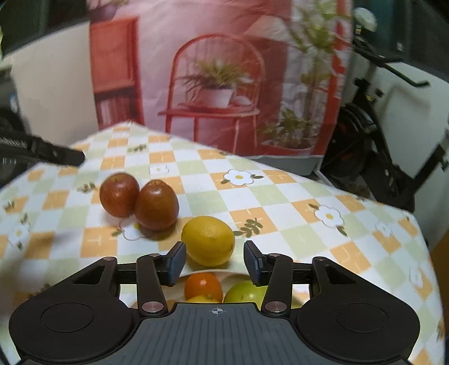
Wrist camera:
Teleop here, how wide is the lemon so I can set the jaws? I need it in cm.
about 6.0 cm
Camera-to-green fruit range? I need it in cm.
about 16.5 cm
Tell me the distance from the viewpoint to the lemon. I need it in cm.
about 20.7 cm
